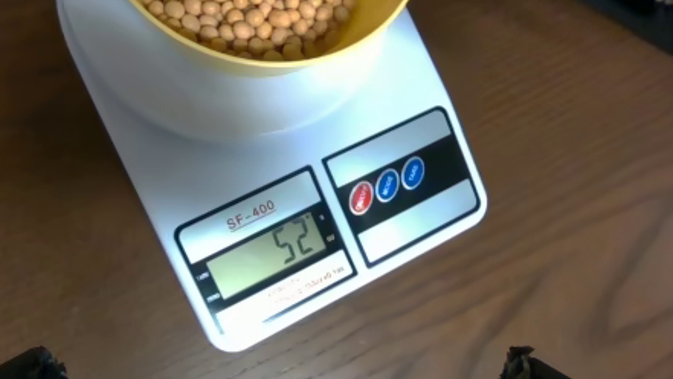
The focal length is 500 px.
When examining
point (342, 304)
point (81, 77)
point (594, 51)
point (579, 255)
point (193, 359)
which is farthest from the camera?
point (594, 51)

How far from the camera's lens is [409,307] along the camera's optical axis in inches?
10.07

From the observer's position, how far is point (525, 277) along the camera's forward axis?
0.909 ft

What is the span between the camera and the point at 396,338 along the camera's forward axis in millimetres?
252

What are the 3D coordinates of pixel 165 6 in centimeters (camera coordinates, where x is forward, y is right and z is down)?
(18.8, -6.6, -7.0)

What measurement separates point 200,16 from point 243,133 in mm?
49

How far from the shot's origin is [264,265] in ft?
0.72

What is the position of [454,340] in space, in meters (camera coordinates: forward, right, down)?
(0.261, 0.060, 0.078)

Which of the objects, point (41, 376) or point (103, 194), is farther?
point (103, 194)

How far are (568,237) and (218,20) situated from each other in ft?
0.72

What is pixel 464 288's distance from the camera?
0.872ft

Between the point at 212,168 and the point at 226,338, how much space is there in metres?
0.07

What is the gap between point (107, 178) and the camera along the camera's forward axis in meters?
0.22

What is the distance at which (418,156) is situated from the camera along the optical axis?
0.804 ft

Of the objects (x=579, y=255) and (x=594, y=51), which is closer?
(x=579, y=255)

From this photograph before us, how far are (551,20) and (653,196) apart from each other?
11.9 centimetres

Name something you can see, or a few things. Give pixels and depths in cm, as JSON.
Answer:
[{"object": "scale", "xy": [240, 164], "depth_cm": 21.6}, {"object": "display", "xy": [272, 254], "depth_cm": 22.0}]

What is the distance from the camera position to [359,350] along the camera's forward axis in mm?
245
